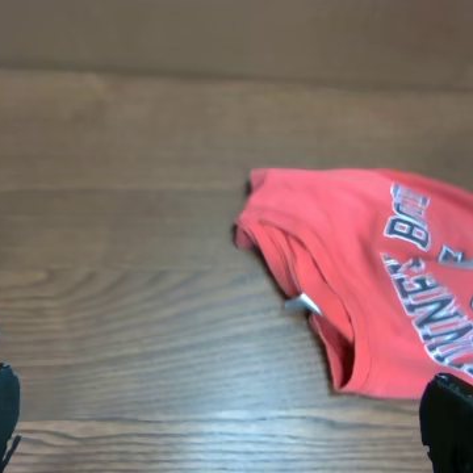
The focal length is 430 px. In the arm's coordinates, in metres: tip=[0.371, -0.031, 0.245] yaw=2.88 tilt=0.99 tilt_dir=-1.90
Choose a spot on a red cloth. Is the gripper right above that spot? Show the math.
Red cloth: pixel (465, 287)
Where the gripper would land: (184, 456)
Offset right in the picture: about 0.235 m
Offset up in the picture: about 0.132 m
Picture right, in the arm's axes = (cos(yaw), sin(yaw)) = (cos(2.88), sin(2.88)) = (-0.966, 0.259)
Picture up, in the arm's axes = (-sin(yaw), cos(yaw)) = (-0.259, -0.966)
Move = offset right * picture right + offset up * picture up = 0.235 * (-0.966, 0.259) + 0.132 * (-0.259, -0.966) = (-0.261, -0.067) m
New position = tip + move = (0.371, -0.031) + (-0.261, -0.067) = (0.110, -0.098) m
Length of the move = sqrt((-0.261)^2 + (-0.067)^2) = 0.269 m
Lined up (within 0.02 m)? 0.269 >= 0.02, so no
